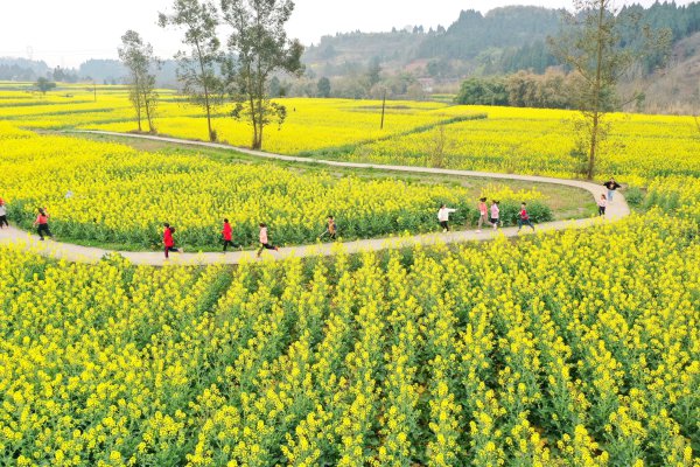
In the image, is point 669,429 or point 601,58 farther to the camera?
point 601,58

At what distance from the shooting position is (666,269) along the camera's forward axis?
1533 cm

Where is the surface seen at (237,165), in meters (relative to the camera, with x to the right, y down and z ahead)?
(-6.87, -4.16, 32.78)

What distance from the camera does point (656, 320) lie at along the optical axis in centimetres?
1225

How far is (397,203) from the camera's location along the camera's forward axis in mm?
22125

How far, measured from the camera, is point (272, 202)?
22906 millimetres

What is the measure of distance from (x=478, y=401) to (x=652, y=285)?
7816 millimetres

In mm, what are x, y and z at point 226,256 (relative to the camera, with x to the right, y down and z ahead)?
(-4150, 767, 18125)

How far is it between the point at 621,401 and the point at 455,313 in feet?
14.7

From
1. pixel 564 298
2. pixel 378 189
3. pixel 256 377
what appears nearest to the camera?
pixel 256 377

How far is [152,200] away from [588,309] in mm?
19309

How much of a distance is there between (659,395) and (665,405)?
83cm

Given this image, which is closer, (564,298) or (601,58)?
(564,298)

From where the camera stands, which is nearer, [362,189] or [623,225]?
[623,225]

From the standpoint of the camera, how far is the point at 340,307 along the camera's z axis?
44.7 ft

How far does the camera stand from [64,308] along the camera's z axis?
14242 mm

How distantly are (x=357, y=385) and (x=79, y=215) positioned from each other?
1640 cm

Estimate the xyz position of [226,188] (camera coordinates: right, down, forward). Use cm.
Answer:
(-591, -216, 2583)

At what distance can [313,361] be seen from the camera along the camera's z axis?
11.7 metres

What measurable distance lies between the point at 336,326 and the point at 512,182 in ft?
63.7

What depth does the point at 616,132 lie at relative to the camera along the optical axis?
49.7 meters

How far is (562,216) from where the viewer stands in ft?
73.9

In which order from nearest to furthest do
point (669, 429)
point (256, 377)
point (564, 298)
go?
point (669, 429)
point (256, 377)
point (564, 298)
